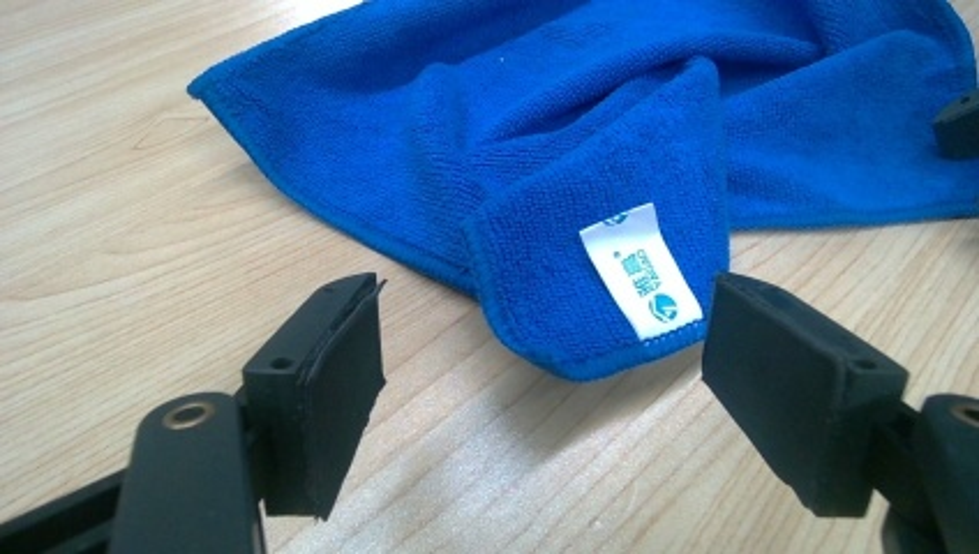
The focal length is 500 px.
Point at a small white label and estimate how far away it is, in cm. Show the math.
Position in the image: (626, 248)
Opposite edges: (614, 217), (667, 330)
Apparent size = sqrt((667 - 614)^2 + (330 - 217)^2) = 125 px
True size ≈ 3.7 cm
Distance from the camera = focal length * true size / apparent size = 500 * 3.7 / 125 = 14.8 cm
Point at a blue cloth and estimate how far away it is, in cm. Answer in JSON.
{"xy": [462, 123], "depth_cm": 20.2}
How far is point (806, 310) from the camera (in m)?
0.082
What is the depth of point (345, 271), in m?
0.168
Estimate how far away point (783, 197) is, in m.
0.180
